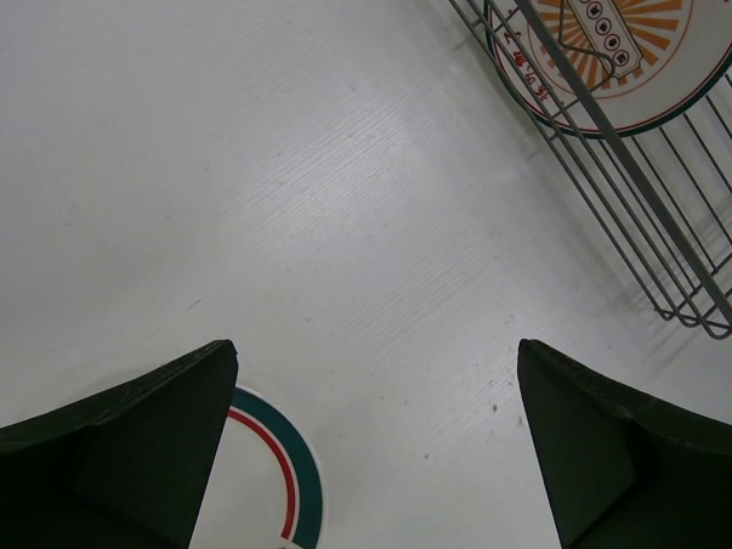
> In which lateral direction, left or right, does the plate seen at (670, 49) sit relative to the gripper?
Relative to the end effector, the plate seen at (670, 49) falls on the right.
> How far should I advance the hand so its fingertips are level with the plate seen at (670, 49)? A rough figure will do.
The plate seen at (670, 49) lies ahead of the gripper tips, along the gripper axis, by 25 cm.
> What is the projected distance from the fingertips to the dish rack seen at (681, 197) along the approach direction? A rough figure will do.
For the fingertips to be even with the dish rack, the arm must advance 27 cm.
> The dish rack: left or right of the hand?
To bring the tool in line with the dish rack, nudge it right.
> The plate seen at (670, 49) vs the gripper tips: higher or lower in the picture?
In the picture, the plate seen at (670, 49) appears higher than the gripper tips.
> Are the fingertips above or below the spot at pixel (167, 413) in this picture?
The fingertips appear above the spot at pixel (167, 413) in the picture.
